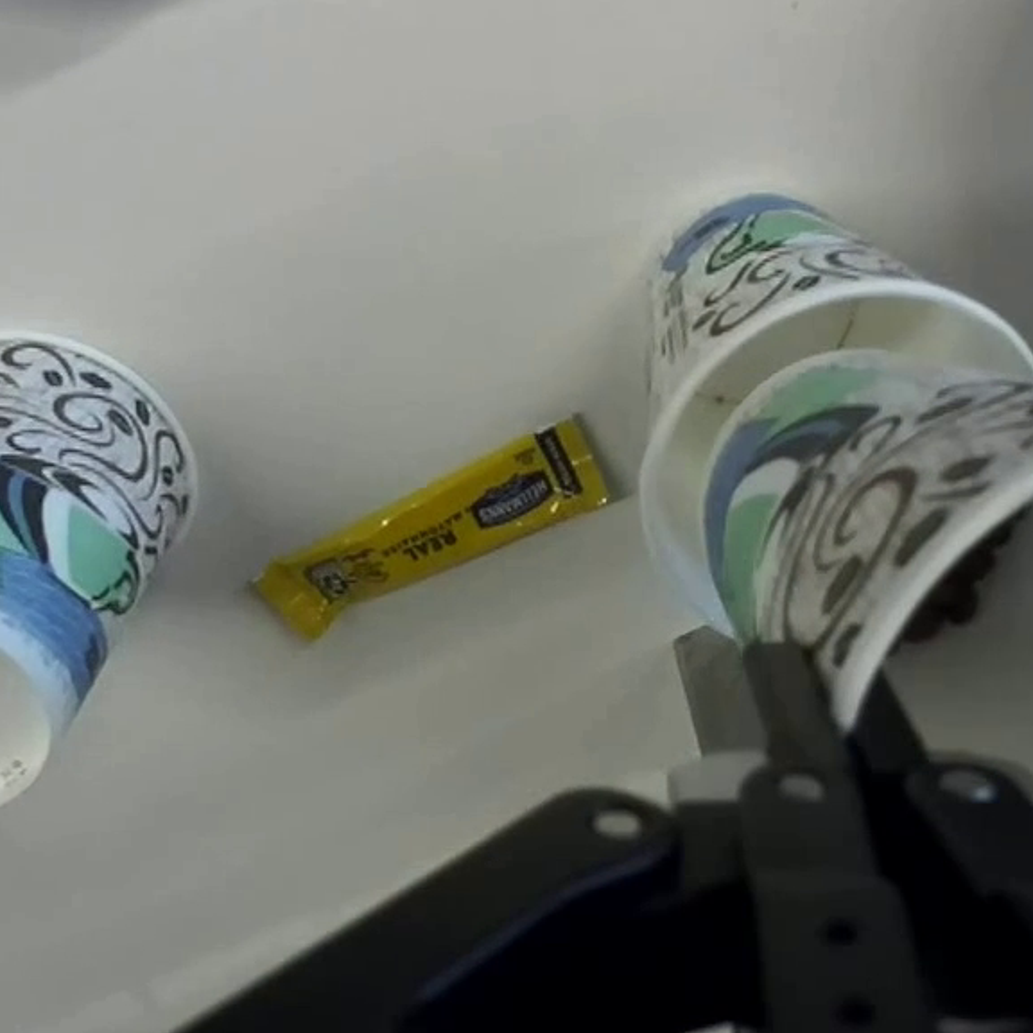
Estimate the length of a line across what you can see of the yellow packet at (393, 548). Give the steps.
Actual size ≈ 10.9 cm
Edge pixels: (271, 605), (594, 457)
Apparent size = √((594 − 271)² + (605 − 457)²) = 355 px
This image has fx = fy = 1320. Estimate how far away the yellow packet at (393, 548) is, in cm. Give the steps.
Distance from the camera = focal length × actual size ÷ apparent size = 1320 × 10.9 ÷ 355 = 40.5 cm
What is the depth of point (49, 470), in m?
0.32
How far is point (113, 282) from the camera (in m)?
0.35
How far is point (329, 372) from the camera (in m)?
0.37
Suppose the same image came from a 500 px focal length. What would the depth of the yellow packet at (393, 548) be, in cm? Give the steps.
Distance from the camera = focal length × actual size ÷ apparent size = 500 × 10.9 ÷ 355 = 15.4 cm
